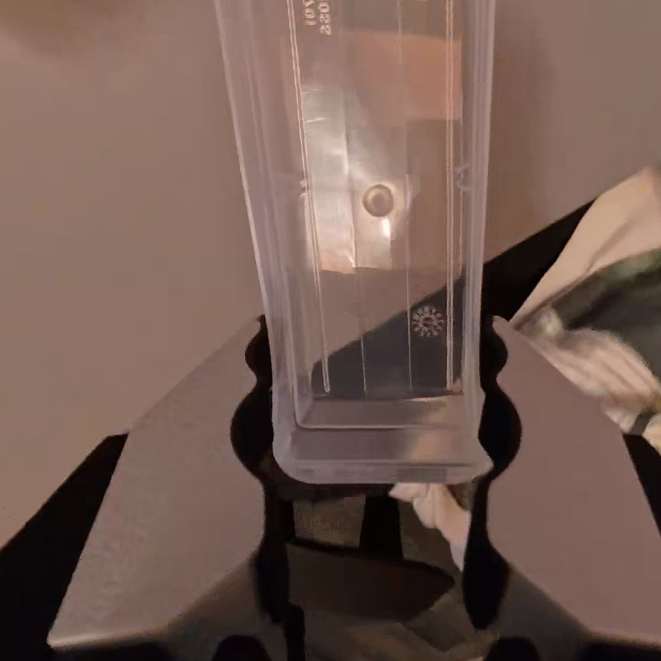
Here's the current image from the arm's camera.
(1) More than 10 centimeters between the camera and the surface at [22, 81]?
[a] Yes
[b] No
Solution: a
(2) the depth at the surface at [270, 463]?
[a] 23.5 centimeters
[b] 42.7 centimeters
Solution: b
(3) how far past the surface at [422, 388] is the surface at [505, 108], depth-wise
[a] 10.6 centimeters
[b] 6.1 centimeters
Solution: a
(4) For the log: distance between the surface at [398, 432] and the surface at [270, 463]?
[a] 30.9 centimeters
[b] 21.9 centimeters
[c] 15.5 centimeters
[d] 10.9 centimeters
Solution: a
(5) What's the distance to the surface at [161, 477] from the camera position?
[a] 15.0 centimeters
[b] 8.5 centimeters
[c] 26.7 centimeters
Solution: b
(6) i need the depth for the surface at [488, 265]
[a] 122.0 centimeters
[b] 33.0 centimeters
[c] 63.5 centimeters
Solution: b
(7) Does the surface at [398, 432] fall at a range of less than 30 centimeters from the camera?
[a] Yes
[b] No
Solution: a
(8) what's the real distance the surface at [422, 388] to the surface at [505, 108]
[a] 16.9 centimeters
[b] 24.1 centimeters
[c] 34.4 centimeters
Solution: a
